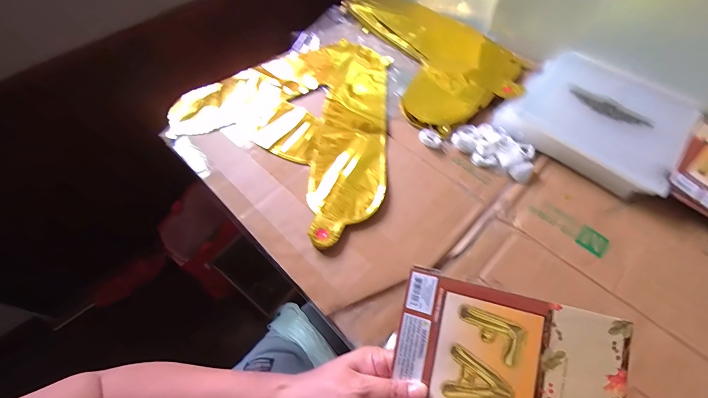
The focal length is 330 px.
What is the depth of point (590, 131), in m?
0.489
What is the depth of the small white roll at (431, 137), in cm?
49.1
